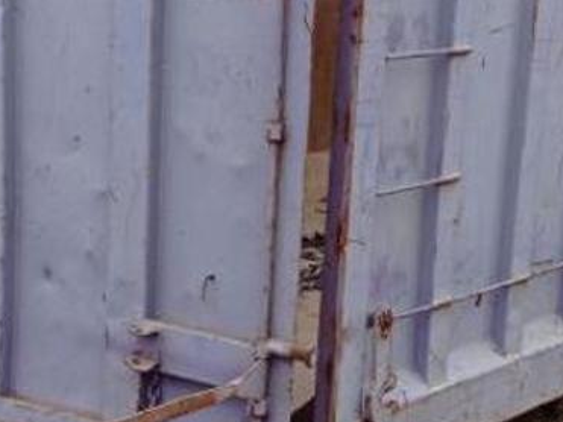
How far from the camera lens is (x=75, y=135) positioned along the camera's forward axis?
4.53m

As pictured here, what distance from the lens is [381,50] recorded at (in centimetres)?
429

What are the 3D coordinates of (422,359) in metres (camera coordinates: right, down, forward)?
(0.38, 0.40, 4.81)

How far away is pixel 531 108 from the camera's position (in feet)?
16.7

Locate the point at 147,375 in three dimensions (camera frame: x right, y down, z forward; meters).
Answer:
(-0.34, 0.42, 4.50)

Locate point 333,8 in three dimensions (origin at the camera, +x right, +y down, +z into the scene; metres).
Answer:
(0.16, -0.61, 5.37)

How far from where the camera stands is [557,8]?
5.17 metres

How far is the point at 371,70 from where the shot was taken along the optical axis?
4253 mm

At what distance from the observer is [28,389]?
4.72 meters

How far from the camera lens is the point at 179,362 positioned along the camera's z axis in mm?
4450

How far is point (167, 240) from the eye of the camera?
444 centimetres

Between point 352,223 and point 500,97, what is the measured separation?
34.2 inches

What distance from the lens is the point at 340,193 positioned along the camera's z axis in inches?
169

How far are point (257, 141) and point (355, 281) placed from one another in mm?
426

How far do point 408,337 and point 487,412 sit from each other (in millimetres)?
496

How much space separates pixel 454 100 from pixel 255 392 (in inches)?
38.4
